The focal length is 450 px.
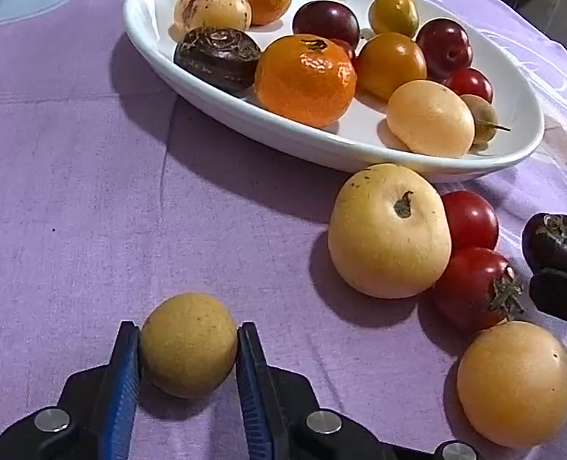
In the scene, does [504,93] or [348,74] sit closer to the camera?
[348,74]

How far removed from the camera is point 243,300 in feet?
0.496

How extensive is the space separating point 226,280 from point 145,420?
0.056 m

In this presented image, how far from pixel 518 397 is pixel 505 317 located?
0.032 metres

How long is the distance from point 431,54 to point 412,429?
0.742 feet

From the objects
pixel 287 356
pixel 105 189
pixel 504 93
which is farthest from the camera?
pixel 504 93

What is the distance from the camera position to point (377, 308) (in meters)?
0.162

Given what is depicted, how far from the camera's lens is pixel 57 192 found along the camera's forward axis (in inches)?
6.38

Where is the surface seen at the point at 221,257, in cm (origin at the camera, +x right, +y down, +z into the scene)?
(-2.2, 1.0, 16.1)

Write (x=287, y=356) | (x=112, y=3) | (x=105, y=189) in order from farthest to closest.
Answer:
(x=112, y=3) > (x=105, y=189) > (x=287, y=356)

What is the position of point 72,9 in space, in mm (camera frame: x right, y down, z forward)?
(-147, -163, 276)

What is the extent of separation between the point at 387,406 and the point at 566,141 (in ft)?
0.835

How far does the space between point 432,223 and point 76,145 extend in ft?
0.491

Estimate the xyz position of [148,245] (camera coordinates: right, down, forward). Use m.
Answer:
(-0.048, 0.006, 0.157)

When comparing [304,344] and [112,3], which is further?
[112,3]

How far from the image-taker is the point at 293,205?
187 mm

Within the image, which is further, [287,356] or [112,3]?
[112,3]

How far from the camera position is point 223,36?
205 mm

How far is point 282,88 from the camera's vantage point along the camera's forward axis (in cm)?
18.4

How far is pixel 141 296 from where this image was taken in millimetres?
143

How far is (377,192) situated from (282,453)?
9.4cm

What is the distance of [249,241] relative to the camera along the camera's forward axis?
169 mm

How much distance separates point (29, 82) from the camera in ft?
0.679
